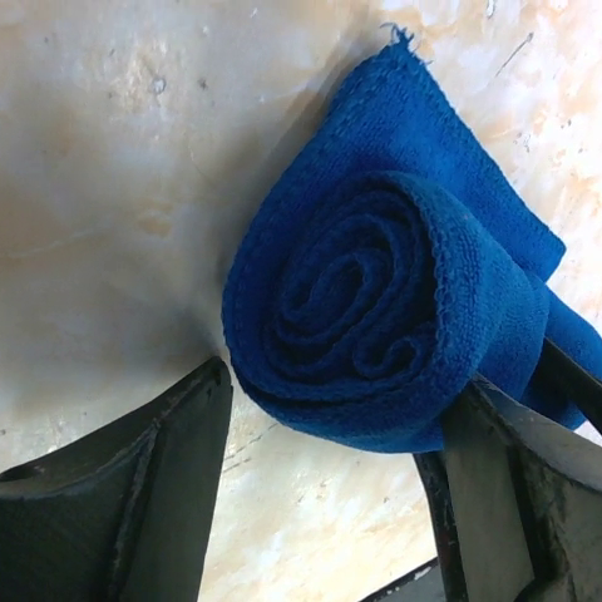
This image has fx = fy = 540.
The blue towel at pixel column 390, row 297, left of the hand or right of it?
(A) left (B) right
B

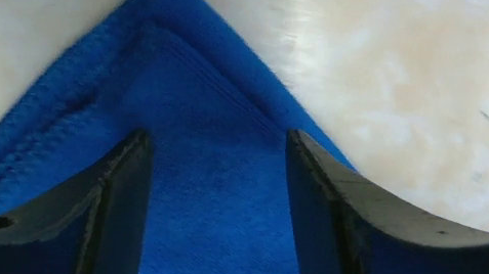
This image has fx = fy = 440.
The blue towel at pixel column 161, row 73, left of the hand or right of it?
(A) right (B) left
B

